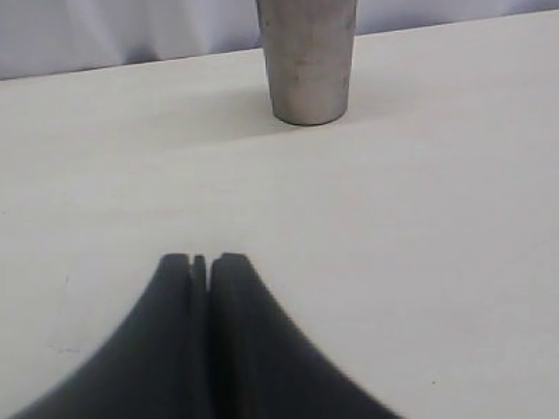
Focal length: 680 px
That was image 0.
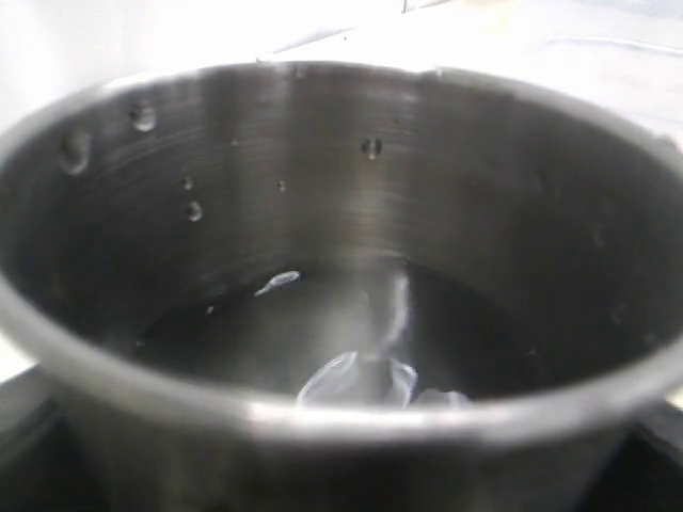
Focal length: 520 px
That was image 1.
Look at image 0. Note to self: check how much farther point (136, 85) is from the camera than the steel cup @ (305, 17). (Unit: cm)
That's about 15.2 cm.
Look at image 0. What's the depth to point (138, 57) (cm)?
67.6 cm or so.
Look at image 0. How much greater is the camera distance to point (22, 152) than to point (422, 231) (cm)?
Looks like 11.3 cm.
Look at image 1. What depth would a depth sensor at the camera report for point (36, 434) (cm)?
About 6.8 cm.
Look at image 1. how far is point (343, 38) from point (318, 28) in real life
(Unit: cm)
~3.3 cm
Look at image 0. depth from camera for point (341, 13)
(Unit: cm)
Close to 49.3 cm.
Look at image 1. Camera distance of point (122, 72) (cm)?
45.8 cm from the camera.
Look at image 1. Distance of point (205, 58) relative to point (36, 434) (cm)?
They're about 50.4 cm apart.
